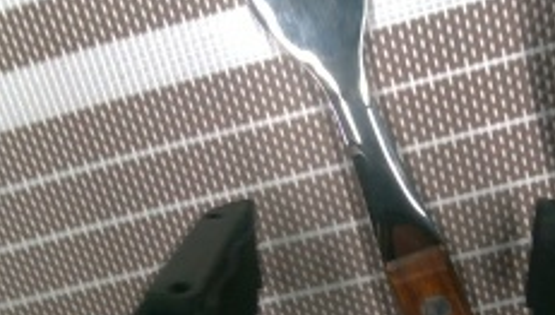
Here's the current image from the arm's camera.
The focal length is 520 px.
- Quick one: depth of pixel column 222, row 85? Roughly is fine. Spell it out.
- one hundred twelve millimetres
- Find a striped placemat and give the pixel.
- column 82, row 119
